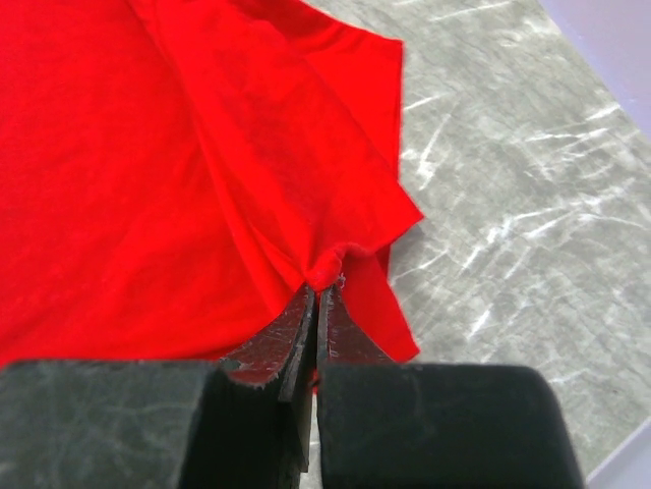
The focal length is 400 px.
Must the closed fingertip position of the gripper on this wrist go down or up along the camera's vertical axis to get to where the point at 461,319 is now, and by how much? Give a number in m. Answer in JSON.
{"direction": "down", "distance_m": 0.028}

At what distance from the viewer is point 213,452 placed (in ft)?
0.12

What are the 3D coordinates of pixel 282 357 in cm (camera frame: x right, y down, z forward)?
(-1.0, 2.3, 8.1)

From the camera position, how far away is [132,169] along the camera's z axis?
22.9 centimetres

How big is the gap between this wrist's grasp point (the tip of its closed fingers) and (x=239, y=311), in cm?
8.8

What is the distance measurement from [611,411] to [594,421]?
13mm

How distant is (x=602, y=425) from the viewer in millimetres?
241

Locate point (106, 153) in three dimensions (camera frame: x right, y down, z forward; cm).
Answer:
(-13.1, -5.1, 22.9)

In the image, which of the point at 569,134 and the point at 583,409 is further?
the point at 569,134

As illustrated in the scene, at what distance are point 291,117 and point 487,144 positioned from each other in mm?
127

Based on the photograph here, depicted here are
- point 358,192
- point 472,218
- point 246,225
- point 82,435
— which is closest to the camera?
point 82,435

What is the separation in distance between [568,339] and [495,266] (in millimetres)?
64

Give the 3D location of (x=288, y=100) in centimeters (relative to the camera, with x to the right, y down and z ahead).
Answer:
(-2.6, -8.2, 23.0)

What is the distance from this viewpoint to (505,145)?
25.9cm

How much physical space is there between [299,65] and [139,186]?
0.12 m

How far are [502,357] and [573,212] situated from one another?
0.10 metres

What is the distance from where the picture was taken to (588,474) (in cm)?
23.6

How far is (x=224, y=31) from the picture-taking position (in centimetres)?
22.8

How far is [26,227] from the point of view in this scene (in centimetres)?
21.9

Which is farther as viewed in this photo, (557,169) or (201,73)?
(557,169)

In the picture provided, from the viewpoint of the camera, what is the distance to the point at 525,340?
0.24 m

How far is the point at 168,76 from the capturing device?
237 millimetres

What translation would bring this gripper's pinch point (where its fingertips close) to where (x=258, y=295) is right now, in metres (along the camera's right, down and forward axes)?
(-0.036, 0.011, 0.072)

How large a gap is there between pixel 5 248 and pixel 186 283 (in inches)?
3.97

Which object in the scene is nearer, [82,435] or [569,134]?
[82,435]

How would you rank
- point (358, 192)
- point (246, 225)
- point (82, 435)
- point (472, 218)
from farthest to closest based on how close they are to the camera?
point (472, 218)
point (358, 192)
point (246, 225)
point (82, 435)

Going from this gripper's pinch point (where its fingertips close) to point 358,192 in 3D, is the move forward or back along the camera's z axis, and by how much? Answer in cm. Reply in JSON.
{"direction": "forward", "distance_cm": 7.4}
